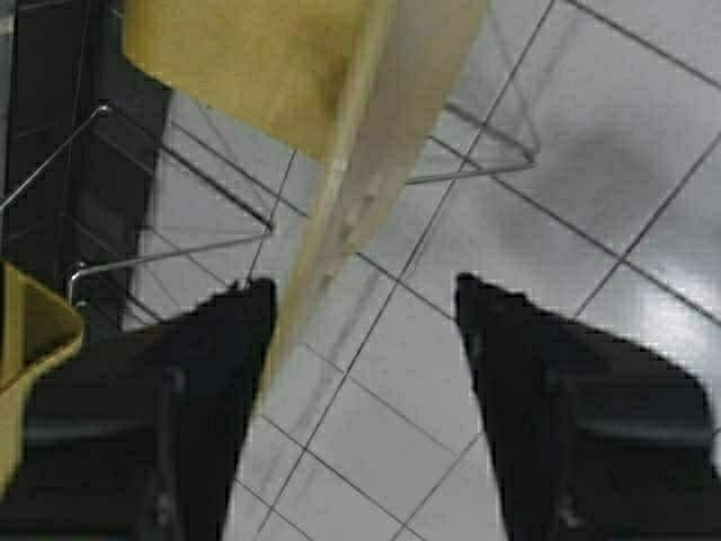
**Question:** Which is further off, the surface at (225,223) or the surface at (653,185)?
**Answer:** The surface at (225,223)

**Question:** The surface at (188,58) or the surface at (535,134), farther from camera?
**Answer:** The surface at (535,134)

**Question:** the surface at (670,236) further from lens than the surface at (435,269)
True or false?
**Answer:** False

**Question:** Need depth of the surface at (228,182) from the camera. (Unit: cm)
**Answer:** 140.5 cm

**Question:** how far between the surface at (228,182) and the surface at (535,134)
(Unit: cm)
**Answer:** 61.5 cm

